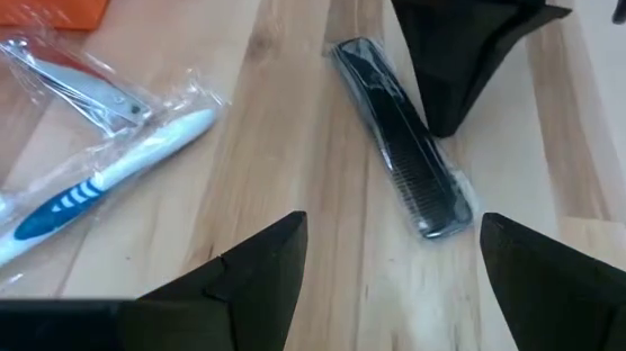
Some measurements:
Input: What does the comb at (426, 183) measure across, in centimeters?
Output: 2.9 cm.
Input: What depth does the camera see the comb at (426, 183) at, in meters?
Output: 0.183 m.
